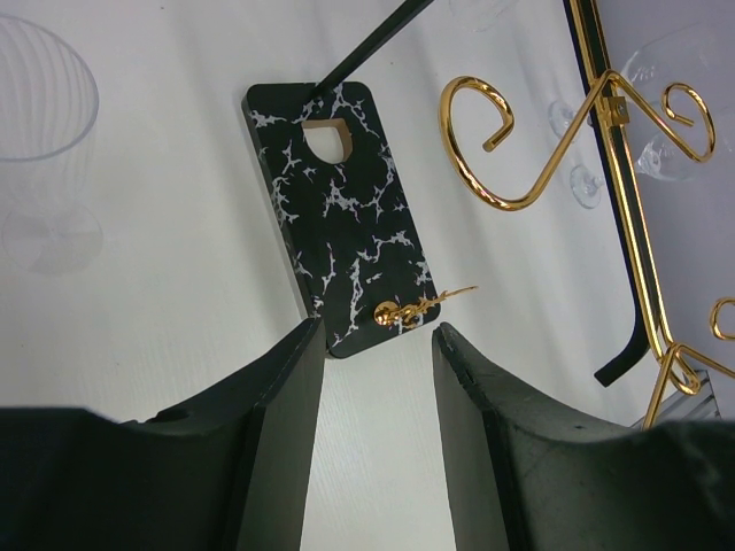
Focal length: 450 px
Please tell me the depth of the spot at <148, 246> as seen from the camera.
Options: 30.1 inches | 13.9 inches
13.9 inches
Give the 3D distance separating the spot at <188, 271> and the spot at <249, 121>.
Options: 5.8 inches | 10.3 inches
5.8 inches
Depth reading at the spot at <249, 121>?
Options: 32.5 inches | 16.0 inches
16.0 inches
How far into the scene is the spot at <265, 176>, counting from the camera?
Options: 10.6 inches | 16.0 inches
16.0 inches
